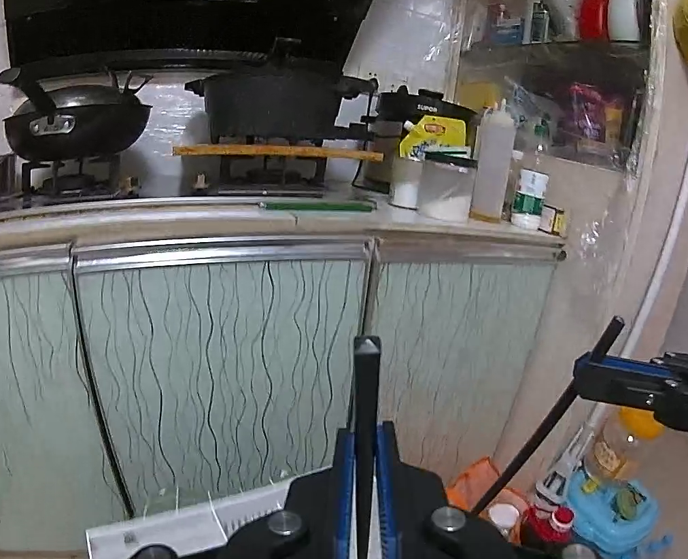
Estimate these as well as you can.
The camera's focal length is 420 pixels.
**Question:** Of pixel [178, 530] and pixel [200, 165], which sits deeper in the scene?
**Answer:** Out of pixel [178, 530] and pixel [200, 165], the one further from the camera is pixel [200, 165].

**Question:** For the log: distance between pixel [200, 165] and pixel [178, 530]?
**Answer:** The segment joining pixel [200, 165] and pixel [178, 530] has a length of 99.0 cm.

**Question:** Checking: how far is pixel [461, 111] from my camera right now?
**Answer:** Along the camera's viewing axis, pixel [461, 111] is 93.1 cm out.

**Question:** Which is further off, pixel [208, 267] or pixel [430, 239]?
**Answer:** Between pixel [208, 267] and pixel [430, 239], the greater distance from the camera belongs to pixel [430, 239].

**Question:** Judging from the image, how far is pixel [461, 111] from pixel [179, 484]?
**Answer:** Taking depth into account, pixel [461, 111] and pixel [179, 484] are 101.6 cm apart.

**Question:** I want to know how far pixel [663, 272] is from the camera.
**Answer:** The estimated depth of pixel [663, 272] from the camera is 67.0 cm.

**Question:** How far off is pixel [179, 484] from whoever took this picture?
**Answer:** The camera is separated from pixel [179, 484] by 66.9 cm.

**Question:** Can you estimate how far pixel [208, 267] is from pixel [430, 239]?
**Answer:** Pixel [430, 239] and pixel [208, 267] sit about 35.1 cm from each other.

